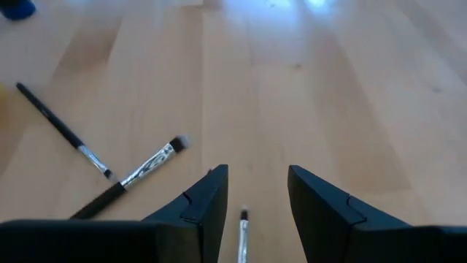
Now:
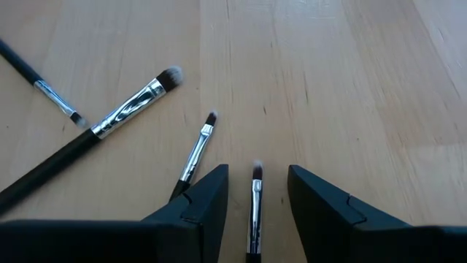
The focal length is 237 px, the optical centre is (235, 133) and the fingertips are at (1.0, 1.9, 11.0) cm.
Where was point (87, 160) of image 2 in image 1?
[115, 206]
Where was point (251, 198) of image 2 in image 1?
[239, 234]
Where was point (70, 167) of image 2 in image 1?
[103, 211]
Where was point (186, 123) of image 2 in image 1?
[190, 177]
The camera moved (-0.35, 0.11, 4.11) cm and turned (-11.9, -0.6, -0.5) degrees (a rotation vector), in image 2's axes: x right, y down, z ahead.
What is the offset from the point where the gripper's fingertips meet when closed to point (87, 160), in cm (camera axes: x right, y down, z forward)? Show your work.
Match in image 1: (115, 206)
Lens distortion: small
Corrected for the turn = (115, 206) rotated by (11.9, 0.6, 0.5) degrees = (122, 153)
Disparity in x = 122 - 87 = 35 px
Pixels from centre = 122 - 235 = -113 px
Depth = (focal length · move right - pixels from centre · move ahead) / disparity = (237 · (-0.35) - (-113) · 4.11) / 35 = (-82.95 - (-464.43)) / 35 = 381.48 / 35 = 10.9 cm
Right of the camera = (x - centre x) · depth / focal length = (87 - 235) · 10.9 / 237 = -6.8 cm
Down from the camera = (y - centre y) · depth / focal length = (160 - 133) · 10.9 / 237 = 1.2 cm
Offset = (right, down, depth) - fingertips = (-6.8, 1.2, 10.9) - (1.0, 1.9, 11.0) = (-7.8, -0.7, -0.1) cm
Between the fingers? no
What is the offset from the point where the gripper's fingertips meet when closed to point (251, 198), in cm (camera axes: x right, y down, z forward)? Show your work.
Match in image 1: (239, 234)
Lens distortion: small
Corrected for the turn = (239, 234) rotated by (11.9, 0.6, 0.5) degrees = (241, 180)
Disparity in y = 180 - 198 = -18 px
Pixels from centre = 180 - 133 = 47 px
Depth = (focal length · move down - pixels from centre · move ahead) / disparity = (237 · 0.11 - 47 · 4.11) / (-18) = (26.07 - 193.17) / (-18) = -167.1 / (-18) = 9.3 cm
Right of the camera = (x - centre x) · depth / focal length = (251 - 235) · 9.3 / 237 = 0.6 cm
Down from the camera = (y - centre y) · depth / focal length = (198 - 133) · 9.3 / 237 = 2.6 cm
Offset = (right, down, depth) - fingertips = (0.6, 2.6, 9.3) - (1.0, 1.9, 11.0) = (-0.4, 0.7, -1.7) cm
Between the fingers? yes
